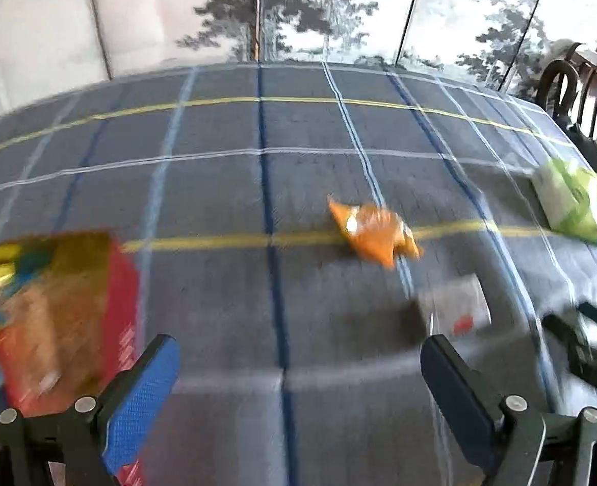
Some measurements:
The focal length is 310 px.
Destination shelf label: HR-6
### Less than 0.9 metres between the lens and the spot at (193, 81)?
Yes

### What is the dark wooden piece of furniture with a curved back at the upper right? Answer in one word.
Chair

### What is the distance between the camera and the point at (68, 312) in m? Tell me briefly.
Roughly 0.179 metres from the viewpoint.

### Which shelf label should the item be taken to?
The item should be taken to the shelf labelled HR-6.

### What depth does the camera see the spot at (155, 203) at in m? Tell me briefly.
About 0.261 metres from the camera.

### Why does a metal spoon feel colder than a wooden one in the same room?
Metal conducts heat away from your hand faster than wood does, so it feels colder even at the same temperature.

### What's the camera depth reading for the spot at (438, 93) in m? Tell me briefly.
Around 0.441 metres.

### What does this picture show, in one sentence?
It shows a gripper's view of a few small items and packages spread out on a table with a grey plaid tablecloth.

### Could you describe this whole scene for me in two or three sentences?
A robot or hand-held gripper with blue-padded fingers is facing a table covered by a dark grey cloth with blue, white and yellow lines. On the cloth are a shiny orange wrapped item, a small whitish block-like object, a green and white packet and a red-edged package. Behind the table are pale panels showing trees, and part of a dark chair is visible at the upper right.

